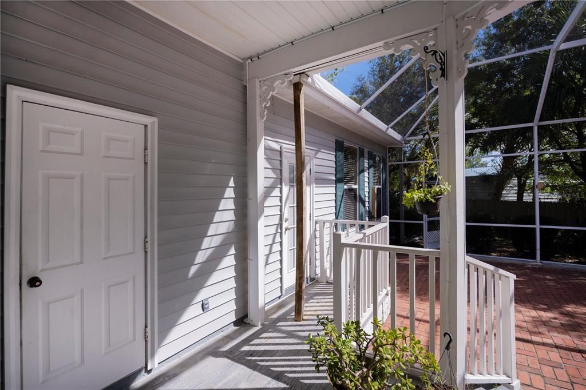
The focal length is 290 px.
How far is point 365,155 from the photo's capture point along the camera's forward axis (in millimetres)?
6840

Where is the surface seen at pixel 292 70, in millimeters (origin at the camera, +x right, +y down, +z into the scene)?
(-3, -1302, 2973)

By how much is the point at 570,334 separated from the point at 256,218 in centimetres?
364

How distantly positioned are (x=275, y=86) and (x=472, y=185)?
601cm

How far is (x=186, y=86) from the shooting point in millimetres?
2689

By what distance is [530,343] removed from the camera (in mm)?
2924

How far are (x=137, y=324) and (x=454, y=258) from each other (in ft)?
8.25

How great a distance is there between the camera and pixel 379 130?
20.5 feet

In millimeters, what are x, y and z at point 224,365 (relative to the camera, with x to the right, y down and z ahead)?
(-591, 1477, 2469)

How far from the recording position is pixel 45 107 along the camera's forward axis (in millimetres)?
1803

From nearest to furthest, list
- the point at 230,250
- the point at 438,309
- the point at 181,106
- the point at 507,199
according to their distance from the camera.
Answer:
1. the point at 181,106
2. the point at 230,250
3. the point at 438,309
4. the point at 507,199

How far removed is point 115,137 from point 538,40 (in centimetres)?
595

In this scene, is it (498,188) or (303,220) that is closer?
(303,220)

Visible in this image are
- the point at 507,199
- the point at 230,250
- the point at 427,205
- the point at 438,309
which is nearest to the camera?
the point at 427,205

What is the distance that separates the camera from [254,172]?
128 inches

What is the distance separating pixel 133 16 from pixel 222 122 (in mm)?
1140

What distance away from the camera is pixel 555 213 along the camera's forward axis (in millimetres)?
6043

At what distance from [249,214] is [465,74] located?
2409 mm

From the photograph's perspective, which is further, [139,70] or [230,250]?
[230,250]

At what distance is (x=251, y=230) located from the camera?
10.7 feet

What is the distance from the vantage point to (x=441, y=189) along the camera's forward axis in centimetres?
211

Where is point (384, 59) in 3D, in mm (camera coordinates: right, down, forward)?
(1290, -1908, 4008)
